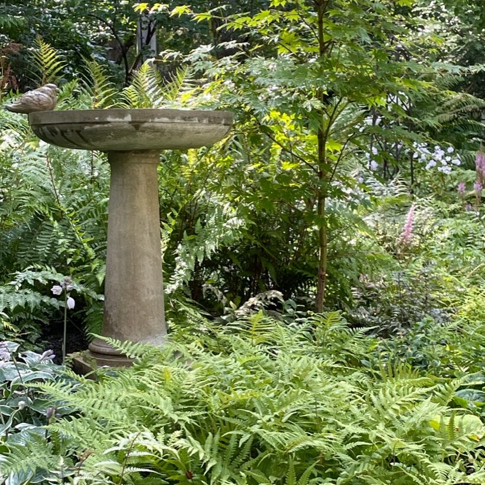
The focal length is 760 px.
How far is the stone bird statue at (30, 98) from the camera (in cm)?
374.0
